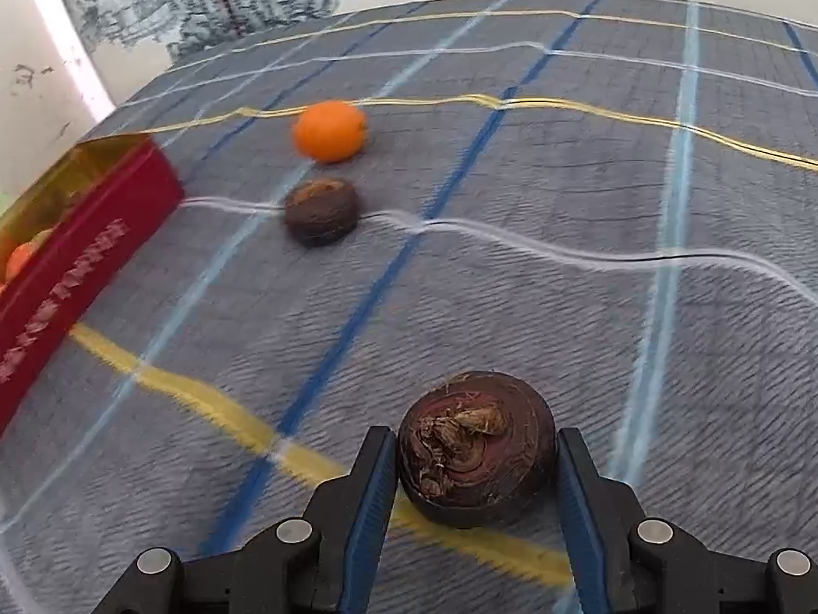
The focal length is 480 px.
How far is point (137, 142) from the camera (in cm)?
25.3
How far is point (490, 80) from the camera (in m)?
0.297
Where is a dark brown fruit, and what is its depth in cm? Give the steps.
Pixel: (477, 456)
Edges: (398, 451), (555, 447)
Size in pixels = sqrt((555 - 398)**2 + (451 - 447)**2) = 157 px
Real size ~ 3.8 cm
Distance from the camera = focal length * real size / size in pixels = 480 * 3.8 / 157 = 11.6 cm
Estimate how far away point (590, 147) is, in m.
0.226
